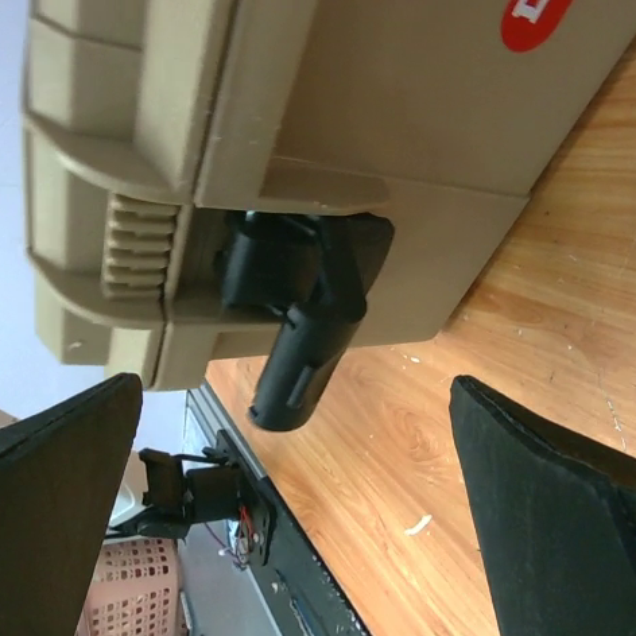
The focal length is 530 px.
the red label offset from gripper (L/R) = right by 8.1 cm
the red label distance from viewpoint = 17.9 cm
